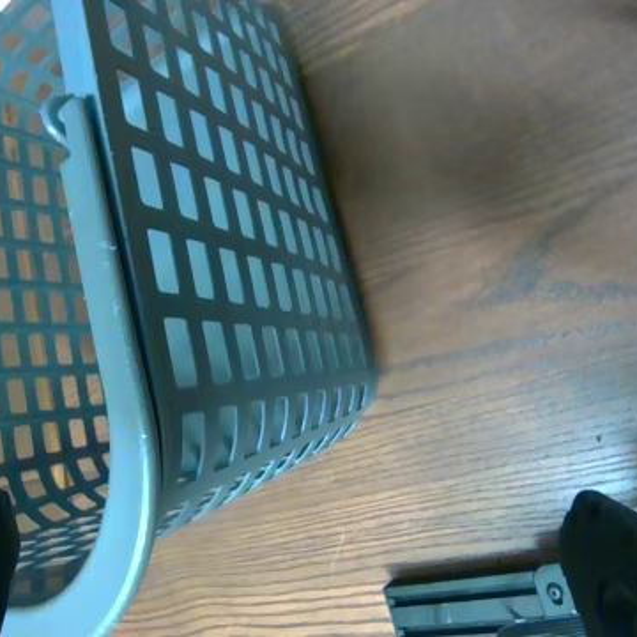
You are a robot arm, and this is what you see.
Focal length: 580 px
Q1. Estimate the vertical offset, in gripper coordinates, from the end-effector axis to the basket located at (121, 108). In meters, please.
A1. 0.049 m up

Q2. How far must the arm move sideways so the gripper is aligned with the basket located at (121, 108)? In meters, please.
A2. 0.058 m to the left

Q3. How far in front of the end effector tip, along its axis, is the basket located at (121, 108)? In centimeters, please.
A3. 14.9 cm

